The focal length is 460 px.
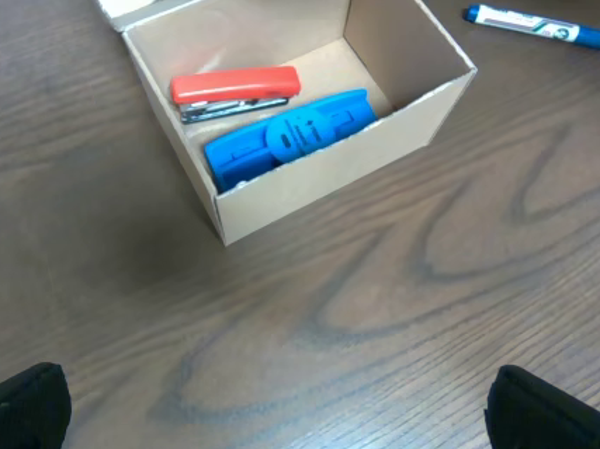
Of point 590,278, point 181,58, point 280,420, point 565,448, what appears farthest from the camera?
point 590,278

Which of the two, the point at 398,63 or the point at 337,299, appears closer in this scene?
the point at 337,299

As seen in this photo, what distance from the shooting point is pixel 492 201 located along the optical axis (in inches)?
14.89

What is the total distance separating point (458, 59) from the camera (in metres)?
0.306

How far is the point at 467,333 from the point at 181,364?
0.683ft

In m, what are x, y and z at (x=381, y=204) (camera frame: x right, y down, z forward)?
(0.065, -0.016, 0.370)

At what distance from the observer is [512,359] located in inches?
13.25

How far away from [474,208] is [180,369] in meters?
0.259

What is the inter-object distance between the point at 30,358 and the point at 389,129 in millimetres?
299

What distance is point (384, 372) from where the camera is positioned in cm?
32.7

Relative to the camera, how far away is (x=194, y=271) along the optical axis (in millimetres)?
341

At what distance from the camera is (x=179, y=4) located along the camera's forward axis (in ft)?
0.975

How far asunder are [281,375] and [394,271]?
115 millimetres

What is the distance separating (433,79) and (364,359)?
210 mm

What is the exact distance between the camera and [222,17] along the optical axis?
324 mm

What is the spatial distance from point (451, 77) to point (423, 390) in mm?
220

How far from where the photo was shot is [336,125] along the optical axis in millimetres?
361

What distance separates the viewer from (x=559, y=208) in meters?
0.381

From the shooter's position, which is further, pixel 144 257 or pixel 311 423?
pixel 144 257

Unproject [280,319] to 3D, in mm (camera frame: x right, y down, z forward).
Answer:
(-15, 70, 334)

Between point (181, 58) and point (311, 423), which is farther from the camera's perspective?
point (181, 58)

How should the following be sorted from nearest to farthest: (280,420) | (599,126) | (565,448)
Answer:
(565,448) → (280,420) → (599,126)

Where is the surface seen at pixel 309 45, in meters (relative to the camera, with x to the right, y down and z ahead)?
(0.008, -0.160, 0.408)
